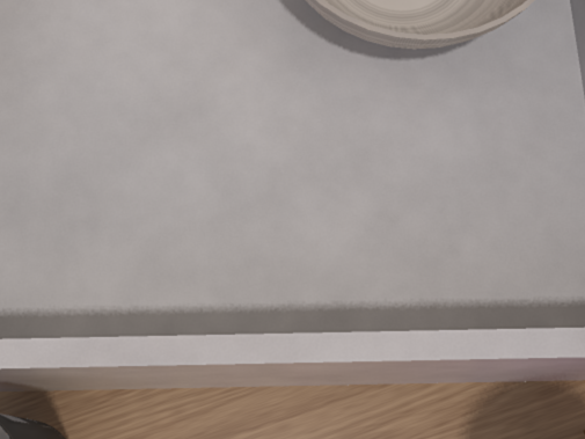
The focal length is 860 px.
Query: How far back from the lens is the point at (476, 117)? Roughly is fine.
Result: 0.52 m.
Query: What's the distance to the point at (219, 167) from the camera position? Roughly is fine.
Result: 0.50 m.
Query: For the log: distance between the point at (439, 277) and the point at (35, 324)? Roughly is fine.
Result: 0.23 m.
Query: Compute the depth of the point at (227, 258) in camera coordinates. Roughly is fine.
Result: 0.48 m.
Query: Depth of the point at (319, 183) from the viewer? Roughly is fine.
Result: 0.50 m.
